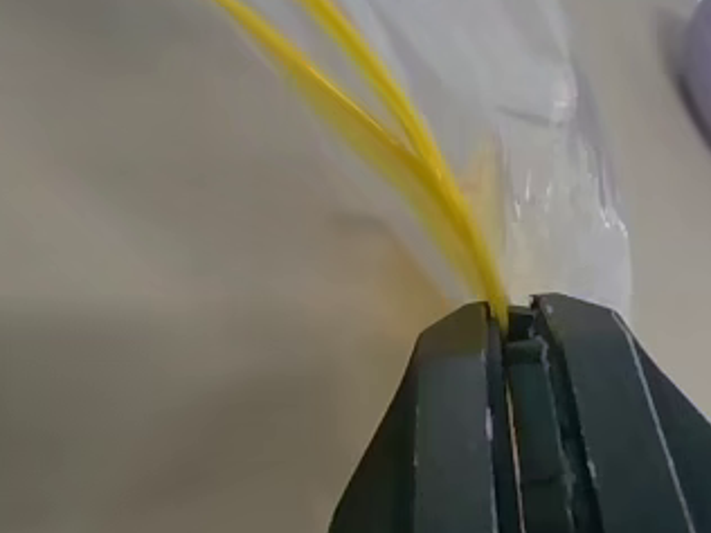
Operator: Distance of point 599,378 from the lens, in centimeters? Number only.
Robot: 7.3
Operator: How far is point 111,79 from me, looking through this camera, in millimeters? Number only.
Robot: 149
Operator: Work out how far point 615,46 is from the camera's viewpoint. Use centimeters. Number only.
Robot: 35.3
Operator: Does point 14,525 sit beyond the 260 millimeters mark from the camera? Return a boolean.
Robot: false
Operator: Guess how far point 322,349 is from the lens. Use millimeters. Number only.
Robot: 152
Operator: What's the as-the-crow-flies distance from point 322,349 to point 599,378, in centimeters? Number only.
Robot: 8.3
